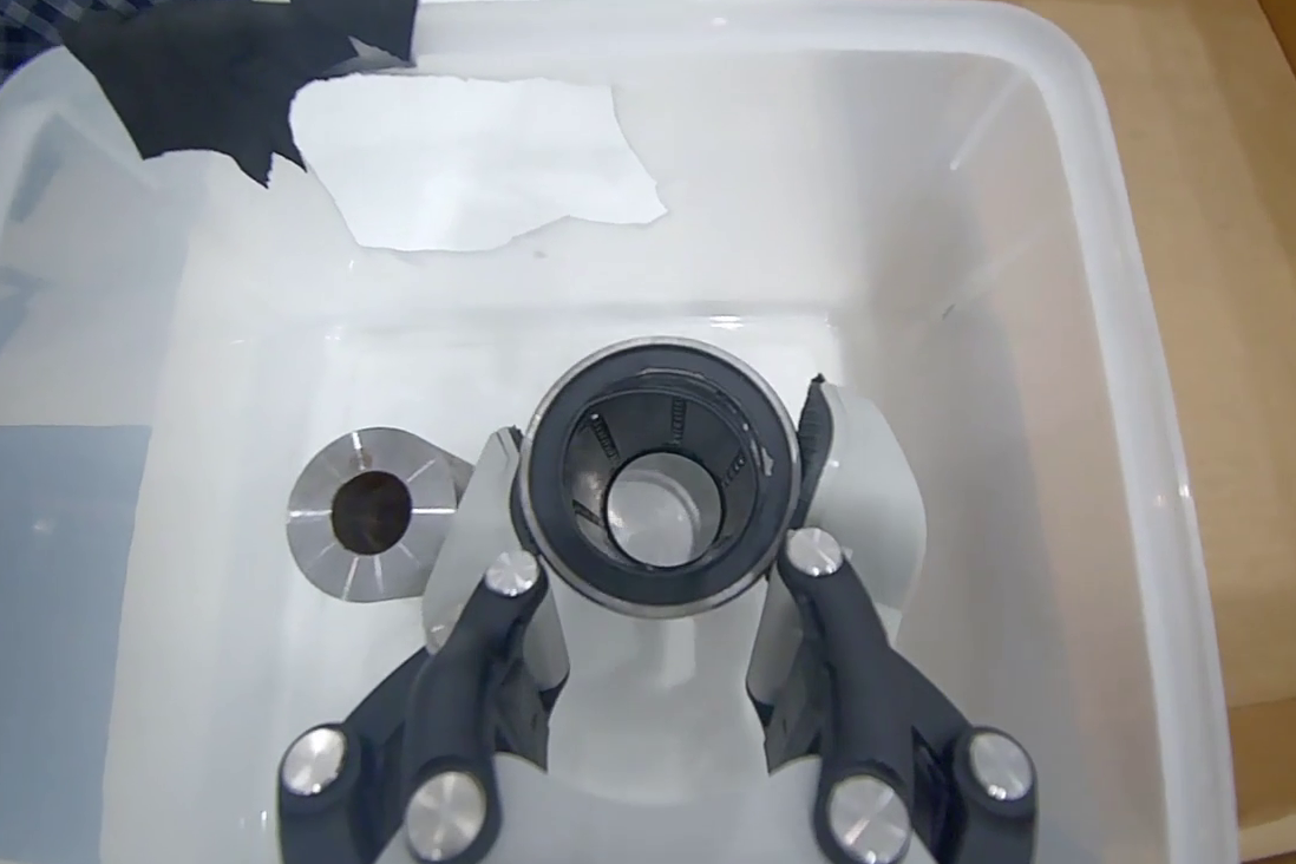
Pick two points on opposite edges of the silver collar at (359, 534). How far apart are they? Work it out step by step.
Actual span ≈ 3.8 cm
Edge pixels: (334, 597), (403, 430)
Span in pixels = √((403 - 334)² + (597 - 430)²) = 181 px
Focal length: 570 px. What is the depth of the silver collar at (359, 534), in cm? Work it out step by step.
Distance = focal length × actual span / span in pixels = 570 × 3.8 / 181 = 12.0 cm
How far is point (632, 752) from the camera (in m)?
0.16
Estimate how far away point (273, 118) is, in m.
0.11
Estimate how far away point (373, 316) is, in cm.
18.2
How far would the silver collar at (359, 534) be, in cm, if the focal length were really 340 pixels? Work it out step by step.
Distance = focal length × actual span / span in pixels = 340 × 3.8 / 181 = 7.1 cm
